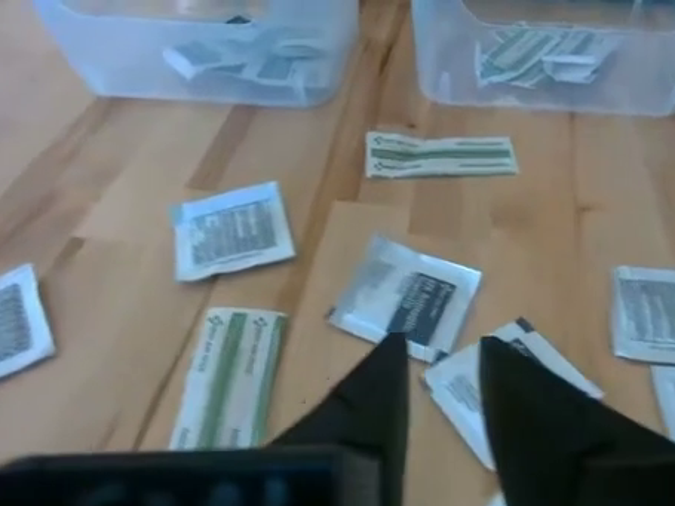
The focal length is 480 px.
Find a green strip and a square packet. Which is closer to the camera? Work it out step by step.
Green strip: at (227, 362), depth ~ 20.3 cm
Square packet: at (408, 296), depth ~ 22.3 cm
Comparison: 20.3 < 22.3
Closer: green strip
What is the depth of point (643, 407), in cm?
19.1
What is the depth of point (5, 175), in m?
0.280
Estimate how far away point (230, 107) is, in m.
0.322
